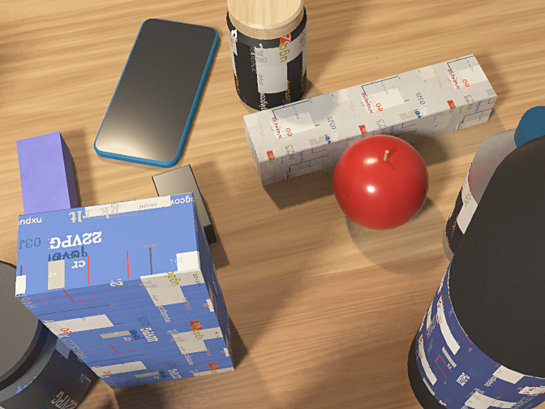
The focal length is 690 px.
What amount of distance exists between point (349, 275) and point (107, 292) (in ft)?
0.750

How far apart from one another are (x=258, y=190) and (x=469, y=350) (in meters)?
0.253

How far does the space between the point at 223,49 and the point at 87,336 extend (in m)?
0.325

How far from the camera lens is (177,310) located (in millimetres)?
366

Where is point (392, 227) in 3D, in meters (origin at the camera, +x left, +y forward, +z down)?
(-0.088, 0.506, 0.017)

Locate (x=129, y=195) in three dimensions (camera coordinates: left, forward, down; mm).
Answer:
(113, 557, -7)

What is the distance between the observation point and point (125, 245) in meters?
0.331

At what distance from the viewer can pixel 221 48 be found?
62.4cm

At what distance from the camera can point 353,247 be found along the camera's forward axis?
1.733 ft

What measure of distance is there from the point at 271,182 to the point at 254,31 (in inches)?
4.77

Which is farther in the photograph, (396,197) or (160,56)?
(160,56)

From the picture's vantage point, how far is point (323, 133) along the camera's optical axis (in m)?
0.533

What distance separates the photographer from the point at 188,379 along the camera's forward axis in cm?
48.5

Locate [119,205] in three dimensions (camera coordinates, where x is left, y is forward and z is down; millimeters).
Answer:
(74, 341, 1)

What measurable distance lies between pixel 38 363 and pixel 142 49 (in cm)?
31.1

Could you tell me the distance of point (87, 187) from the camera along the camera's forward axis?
561 mm

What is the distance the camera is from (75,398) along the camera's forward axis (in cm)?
46.5

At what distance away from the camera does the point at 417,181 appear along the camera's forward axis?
488 millimetres

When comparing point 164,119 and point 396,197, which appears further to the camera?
point 164,119

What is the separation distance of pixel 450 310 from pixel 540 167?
112mm
